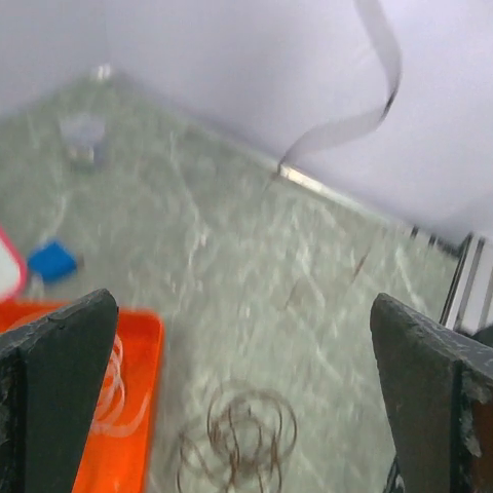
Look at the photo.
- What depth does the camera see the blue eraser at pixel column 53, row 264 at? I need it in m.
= 0.501
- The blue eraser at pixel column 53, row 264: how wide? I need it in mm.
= 43
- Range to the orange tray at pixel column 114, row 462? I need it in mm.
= 399
